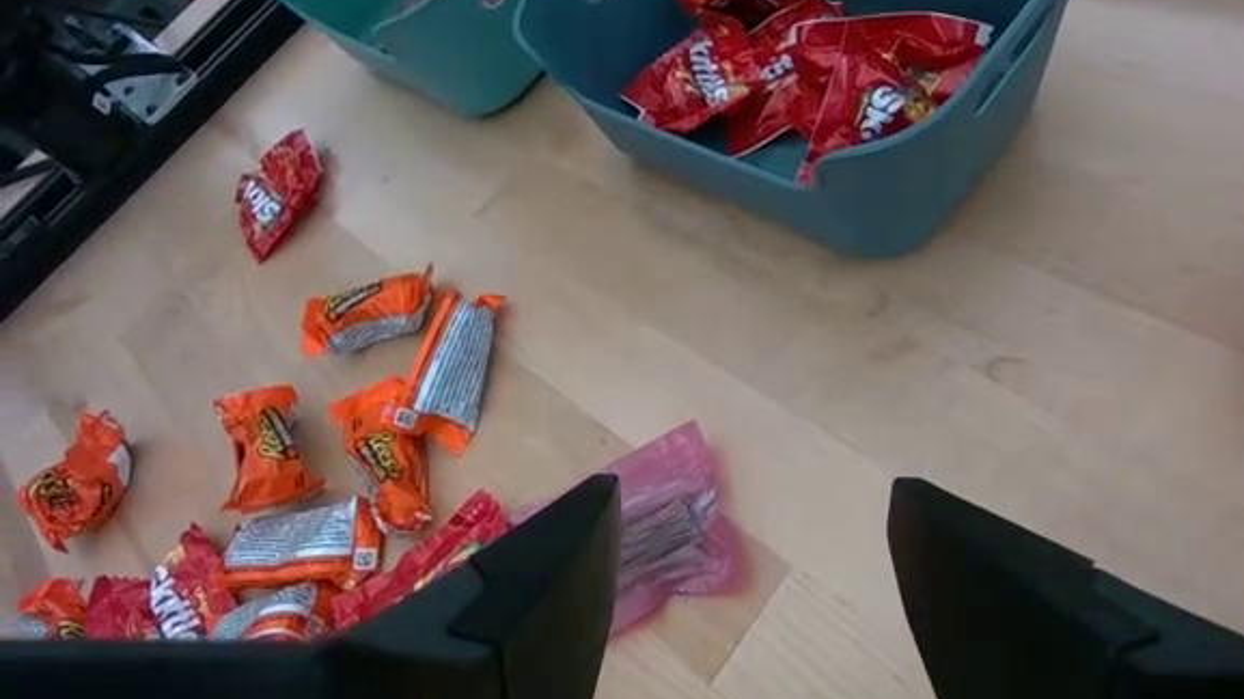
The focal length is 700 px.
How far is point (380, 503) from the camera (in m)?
0.291
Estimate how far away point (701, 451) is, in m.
0.261
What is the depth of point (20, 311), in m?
0.491
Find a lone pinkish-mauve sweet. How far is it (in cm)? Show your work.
Position in the image: (669, 529)
Opposite edges: (636, 452), (679, 594)
Apparent span = sqrt((679 - 636)^2 + (594 - 452)^2) = 148 px
Physical span: about 5.6 cm
Depth = focal length * physical span / apparent span = 700 * 5.6 / 148 = 26.5 cm
